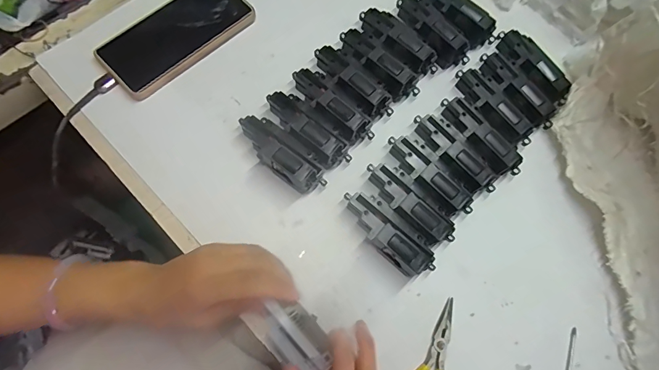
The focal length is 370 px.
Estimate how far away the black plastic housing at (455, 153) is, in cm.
37.5
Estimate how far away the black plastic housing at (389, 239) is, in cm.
35.0
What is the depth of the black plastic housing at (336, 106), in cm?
38.1
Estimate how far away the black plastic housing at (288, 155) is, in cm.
36.3
